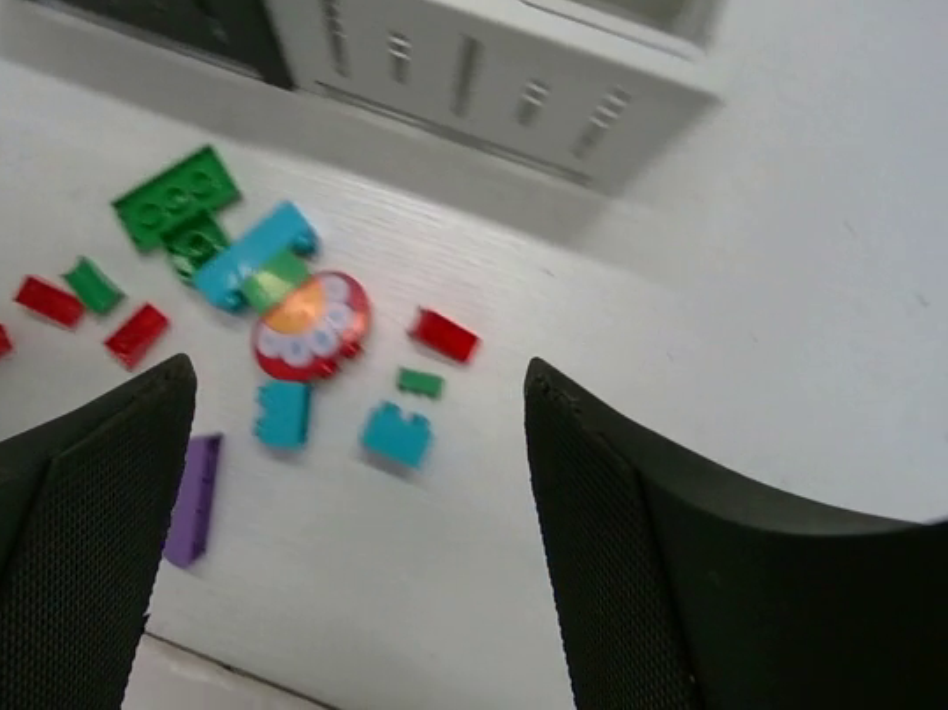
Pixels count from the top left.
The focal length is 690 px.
[request] After a vertical flip of this frame, where would the green brick located at [196, 187] appear: left or right?
[reply] Left.
[request] With the camera's rightward direction counted as positive, is the sideways correction the gripper needs to line up with the purple lego located at [187, 533] negative or positive?
[reply] Negative.
